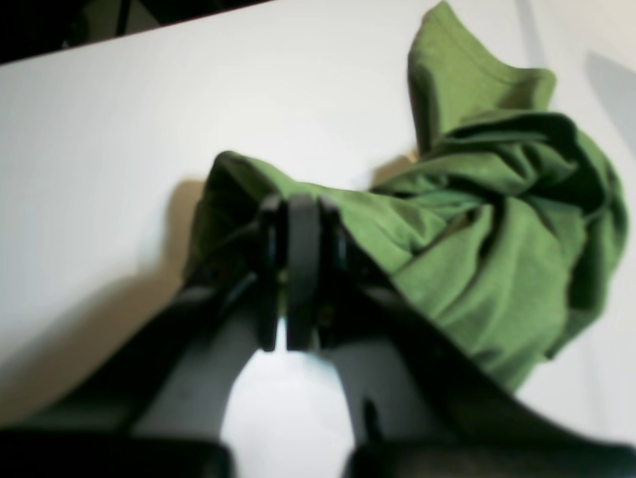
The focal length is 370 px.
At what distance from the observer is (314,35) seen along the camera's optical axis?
0.771 ft

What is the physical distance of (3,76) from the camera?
15.6 cm

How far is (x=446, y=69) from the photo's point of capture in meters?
0.256

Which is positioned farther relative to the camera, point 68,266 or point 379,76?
point 379,76

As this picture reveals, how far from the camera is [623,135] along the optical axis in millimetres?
341

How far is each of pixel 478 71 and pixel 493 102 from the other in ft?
0.084

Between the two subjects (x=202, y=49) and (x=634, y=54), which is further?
(x=634, y=54)

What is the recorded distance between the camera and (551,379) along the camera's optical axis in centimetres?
23.6

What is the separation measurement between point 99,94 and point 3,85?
0.130 feet

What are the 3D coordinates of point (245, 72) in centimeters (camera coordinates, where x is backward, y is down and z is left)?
(-20.7, -9.4, 4.2)

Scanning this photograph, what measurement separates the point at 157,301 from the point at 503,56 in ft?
1.036

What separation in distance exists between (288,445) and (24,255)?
0.458ft

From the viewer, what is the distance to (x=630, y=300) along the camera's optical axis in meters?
0.288

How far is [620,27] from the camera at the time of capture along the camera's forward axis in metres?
0.400

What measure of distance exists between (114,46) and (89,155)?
2.47 inches

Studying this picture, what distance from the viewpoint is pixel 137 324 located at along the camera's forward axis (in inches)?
6.00

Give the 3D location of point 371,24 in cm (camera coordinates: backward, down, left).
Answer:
(-25.8, -14.7, -3.6)

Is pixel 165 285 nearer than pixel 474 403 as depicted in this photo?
No

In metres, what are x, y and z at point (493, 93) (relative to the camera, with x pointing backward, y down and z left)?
(-0.274, -0.104, -0.125)

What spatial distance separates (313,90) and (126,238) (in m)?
0.137

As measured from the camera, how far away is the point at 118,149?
0.552 ft

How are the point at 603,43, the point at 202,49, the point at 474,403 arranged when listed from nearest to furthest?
the point at 474,403, the point at 202,49, the point at 603,43

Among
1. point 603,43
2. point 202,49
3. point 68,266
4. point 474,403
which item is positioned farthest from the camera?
point 603,43
